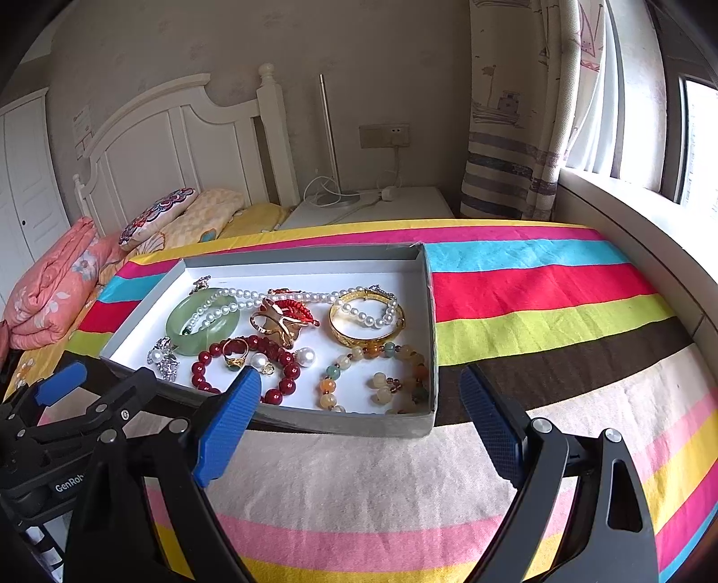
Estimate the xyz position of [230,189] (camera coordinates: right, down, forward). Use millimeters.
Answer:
(-538, -442, 985)

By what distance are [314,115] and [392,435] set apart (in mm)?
1029

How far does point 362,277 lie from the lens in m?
0.268

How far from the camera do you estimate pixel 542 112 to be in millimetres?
428

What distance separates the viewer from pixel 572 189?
0.387 meters

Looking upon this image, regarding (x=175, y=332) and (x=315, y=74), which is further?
(x=315, y=74)

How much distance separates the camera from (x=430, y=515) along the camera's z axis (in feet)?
0.339

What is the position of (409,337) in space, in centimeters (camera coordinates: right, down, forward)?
(3.5, 3.0, 19.7)

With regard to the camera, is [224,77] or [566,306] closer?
[566,306]

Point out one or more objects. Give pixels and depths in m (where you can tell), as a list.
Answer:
- curtain [516, 135]: 0.524 m
- grey shallow box [429, 314]: 0.185 m
- pale bead bracelet [382, 381]
- dark red bead bracelet [287, 377]
- striped cloth [539, 292]: 0.225 m
- pearl necklace [323, 296]

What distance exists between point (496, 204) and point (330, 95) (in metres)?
0.677

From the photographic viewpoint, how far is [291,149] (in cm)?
91.9

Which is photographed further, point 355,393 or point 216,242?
point 216,242

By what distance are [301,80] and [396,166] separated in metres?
0.493

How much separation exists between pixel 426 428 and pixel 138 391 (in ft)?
0.507

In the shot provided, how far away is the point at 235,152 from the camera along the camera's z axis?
891 millimetres

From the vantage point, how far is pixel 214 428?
0.069m

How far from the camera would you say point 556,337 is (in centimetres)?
18.1
